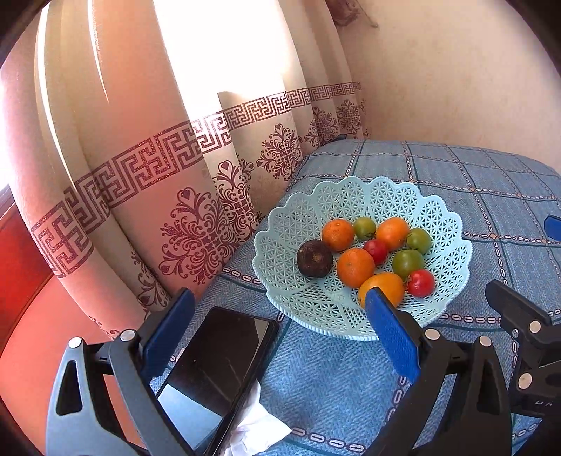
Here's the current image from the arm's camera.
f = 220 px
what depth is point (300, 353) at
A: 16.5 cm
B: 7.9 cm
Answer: A
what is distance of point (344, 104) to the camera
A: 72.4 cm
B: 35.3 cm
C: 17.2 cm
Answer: A
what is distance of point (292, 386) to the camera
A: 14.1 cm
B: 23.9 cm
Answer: A
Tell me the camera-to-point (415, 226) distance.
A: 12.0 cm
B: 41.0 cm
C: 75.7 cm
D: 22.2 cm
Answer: D
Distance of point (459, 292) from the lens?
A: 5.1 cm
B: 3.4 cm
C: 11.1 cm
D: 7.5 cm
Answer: C
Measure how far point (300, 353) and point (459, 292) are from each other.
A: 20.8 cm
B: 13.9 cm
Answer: B
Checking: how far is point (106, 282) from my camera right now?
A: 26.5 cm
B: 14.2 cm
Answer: B
